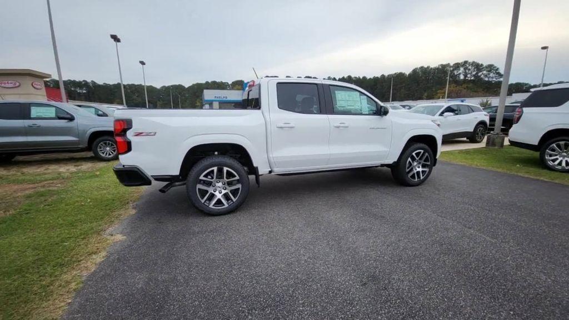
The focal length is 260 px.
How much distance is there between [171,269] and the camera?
7.95 ft

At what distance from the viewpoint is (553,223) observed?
129 inches

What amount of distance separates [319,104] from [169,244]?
2866 mm

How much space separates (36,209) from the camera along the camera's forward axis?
381cm

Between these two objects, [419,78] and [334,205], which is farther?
[419,78]

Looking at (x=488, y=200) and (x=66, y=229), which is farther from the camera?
(x=488, y=200)

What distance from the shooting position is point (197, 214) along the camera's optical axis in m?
3.72

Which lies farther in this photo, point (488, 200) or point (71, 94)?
point (71, 94)

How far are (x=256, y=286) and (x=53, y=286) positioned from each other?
5.55ft

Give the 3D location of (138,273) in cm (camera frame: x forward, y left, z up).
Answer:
(237, 133, -104)

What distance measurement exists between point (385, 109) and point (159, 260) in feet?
12.9

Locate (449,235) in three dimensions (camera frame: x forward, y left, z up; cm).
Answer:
(298, -189, -87)

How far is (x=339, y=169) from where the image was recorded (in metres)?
4.32

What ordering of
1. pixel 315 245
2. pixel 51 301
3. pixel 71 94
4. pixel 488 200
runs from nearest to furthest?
pixel 51 301
pixel 315 245
pixel 488 200
pixel 71 94

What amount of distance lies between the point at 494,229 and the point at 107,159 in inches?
350

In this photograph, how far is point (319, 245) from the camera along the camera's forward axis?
111 inches

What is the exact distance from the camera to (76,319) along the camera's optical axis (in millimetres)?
1844

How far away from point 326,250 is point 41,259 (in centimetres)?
280

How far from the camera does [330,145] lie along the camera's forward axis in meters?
4.14

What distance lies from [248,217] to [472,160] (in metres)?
6.75

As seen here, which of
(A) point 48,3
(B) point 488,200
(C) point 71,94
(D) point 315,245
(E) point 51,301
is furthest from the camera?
(C) point 71,94

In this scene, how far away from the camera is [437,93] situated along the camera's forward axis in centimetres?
6550

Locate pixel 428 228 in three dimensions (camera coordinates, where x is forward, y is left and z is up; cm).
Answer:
(317, -176, -83)
